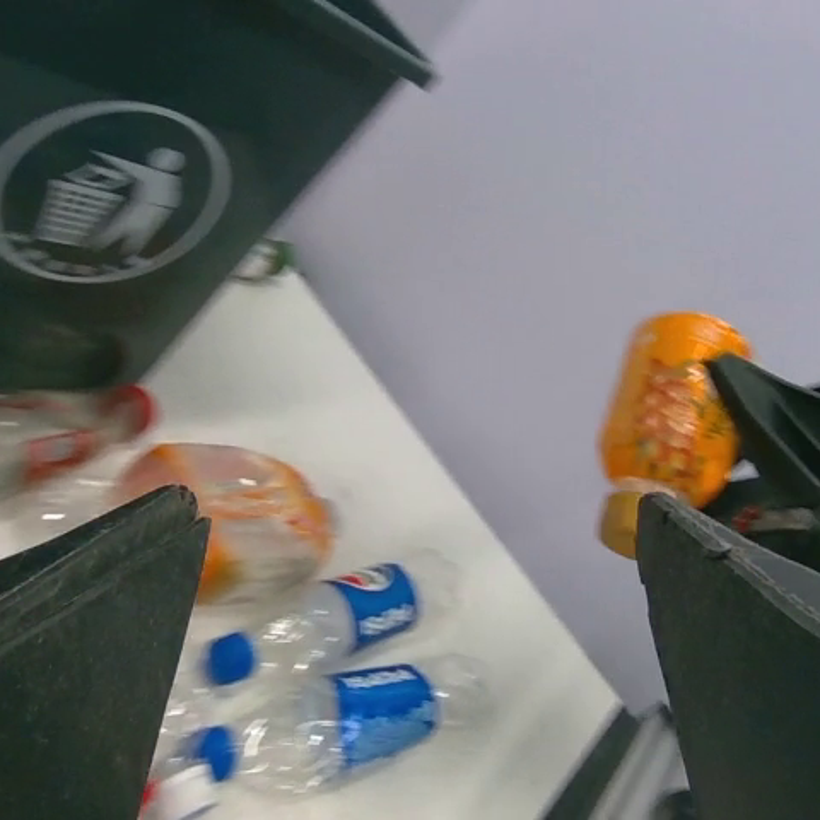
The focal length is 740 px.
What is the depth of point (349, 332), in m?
0.973
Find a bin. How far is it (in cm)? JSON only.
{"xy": [48, 154], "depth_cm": 36.3}
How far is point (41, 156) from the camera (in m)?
0.363
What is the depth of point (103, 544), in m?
0.108
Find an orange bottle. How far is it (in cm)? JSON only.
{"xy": [668, 434], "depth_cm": 34.2}
